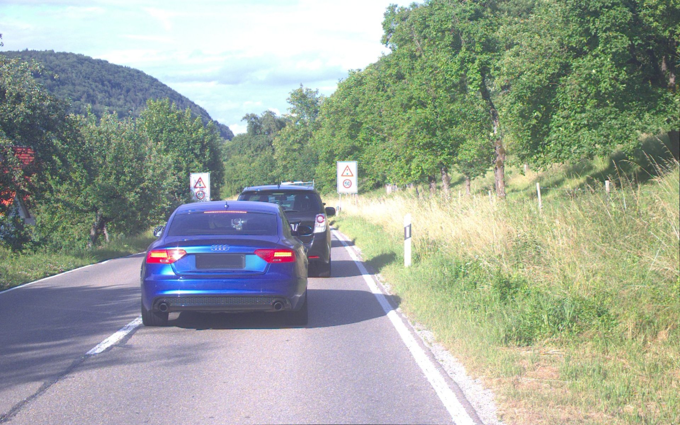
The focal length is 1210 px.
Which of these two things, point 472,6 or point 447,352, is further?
point 472,6

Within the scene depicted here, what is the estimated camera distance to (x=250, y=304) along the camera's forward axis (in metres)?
12.5

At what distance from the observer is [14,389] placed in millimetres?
9464

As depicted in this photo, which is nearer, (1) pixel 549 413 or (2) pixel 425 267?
(1) pixel 549 413

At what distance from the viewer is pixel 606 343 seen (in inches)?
461

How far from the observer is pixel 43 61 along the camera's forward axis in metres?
35.6

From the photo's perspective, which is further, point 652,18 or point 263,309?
point 652,18

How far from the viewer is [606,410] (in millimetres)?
8132

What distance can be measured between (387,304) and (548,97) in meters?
16.5

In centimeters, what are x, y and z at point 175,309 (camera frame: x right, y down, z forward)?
(-169, 105, 1260)

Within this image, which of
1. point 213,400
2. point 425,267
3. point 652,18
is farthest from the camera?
point 652,18

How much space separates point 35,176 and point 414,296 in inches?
824

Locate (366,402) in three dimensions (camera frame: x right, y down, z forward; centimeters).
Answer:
(21, 140, 879)

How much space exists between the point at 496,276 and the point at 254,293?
164 inches

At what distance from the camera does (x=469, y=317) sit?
523 inches

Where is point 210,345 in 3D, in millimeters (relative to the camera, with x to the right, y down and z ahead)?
(-1262, 1356, 12039)

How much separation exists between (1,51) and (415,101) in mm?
20311

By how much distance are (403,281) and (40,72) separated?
1701 centimetres

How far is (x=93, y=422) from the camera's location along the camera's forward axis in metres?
8.02

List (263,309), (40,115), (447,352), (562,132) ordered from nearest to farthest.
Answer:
(447,352), (263,309), (562,132), (40,115)

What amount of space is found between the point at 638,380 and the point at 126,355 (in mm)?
4631

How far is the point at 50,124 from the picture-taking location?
35.6m

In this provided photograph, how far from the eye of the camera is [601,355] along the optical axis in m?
11.0
